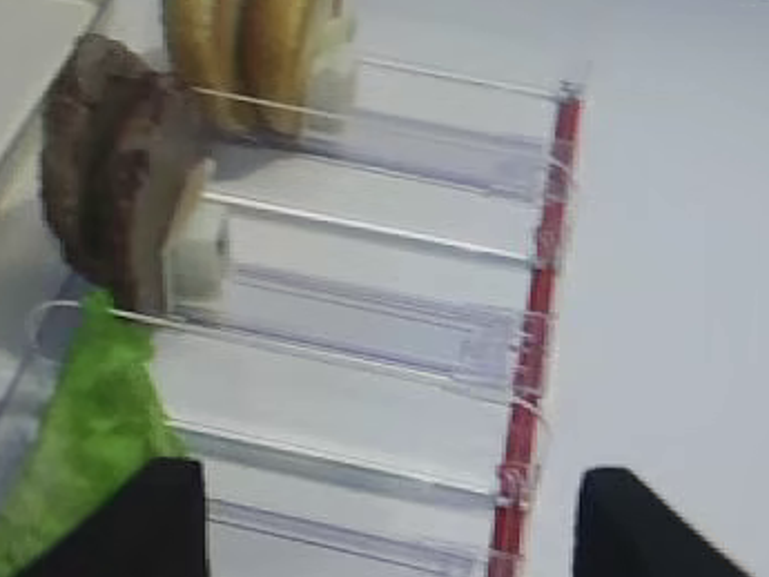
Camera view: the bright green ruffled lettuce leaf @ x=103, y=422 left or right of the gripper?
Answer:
Easy: left.
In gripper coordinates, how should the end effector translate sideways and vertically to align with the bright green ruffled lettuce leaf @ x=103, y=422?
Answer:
Go 0.080m left and 0.073m down.
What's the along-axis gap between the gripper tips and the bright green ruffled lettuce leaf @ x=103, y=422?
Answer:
Looks like 0.158m.
